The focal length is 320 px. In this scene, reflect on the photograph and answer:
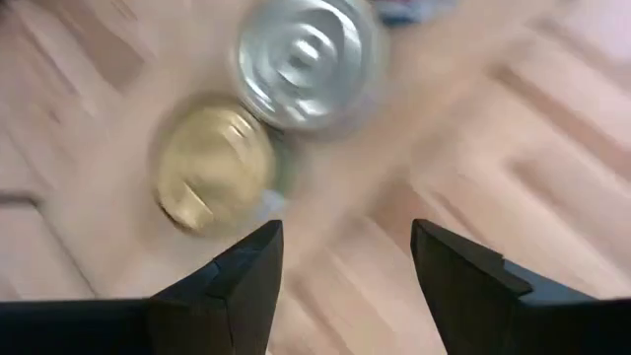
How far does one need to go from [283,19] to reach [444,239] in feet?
0.49

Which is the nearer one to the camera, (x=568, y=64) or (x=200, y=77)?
(x=568, y=64)

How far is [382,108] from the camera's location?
248mm

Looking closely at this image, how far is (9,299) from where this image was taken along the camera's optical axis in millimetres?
326

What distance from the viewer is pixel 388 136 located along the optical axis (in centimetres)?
24.5

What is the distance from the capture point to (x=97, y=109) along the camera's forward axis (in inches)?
12.67

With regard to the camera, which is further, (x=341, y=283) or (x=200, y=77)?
(x=200, y=77)

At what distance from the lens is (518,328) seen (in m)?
0.06

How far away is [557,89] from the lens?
22.0 cm

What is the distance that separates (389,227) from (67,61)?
37.4cm

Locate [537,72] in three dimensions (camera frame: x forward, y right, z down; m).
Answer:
(0.223, 0.153, -0.075)

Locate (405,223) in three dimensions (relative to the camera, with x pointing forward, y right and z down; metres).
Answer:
(0.237, 0.063, 0.032)

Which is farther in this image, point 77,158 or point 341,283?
point 77,158

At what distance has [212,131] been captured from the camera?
193 mm

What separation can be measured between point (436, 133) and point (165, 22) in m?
0.28

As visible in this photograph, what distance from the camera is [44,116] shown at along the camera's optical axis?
1.114 feet

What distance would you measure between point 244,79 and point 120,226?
0.16 meters

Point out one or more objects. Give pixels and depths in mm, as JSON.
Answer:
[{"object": "gold tin", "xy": [212, 177], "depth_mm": 189}, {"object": "silver tin", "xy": [306, 54], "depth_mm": 173}]
